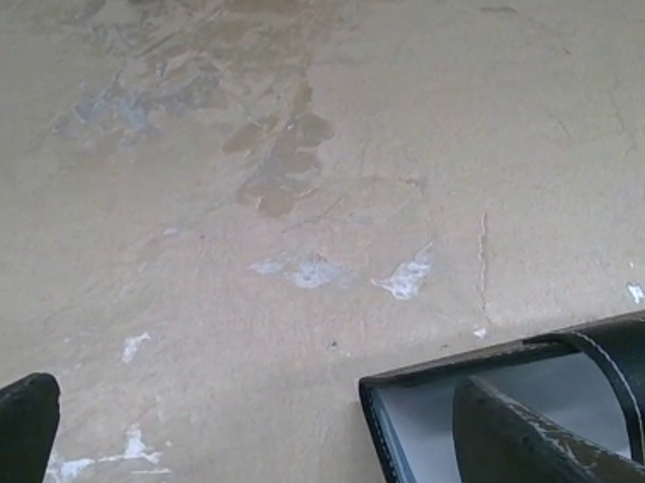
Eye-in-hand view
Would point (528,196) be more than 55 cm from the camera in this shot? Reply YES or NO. NO
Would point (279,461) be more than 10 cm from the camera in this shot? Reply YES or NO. YES
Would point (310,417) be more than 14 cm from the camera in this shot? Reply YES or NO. YES
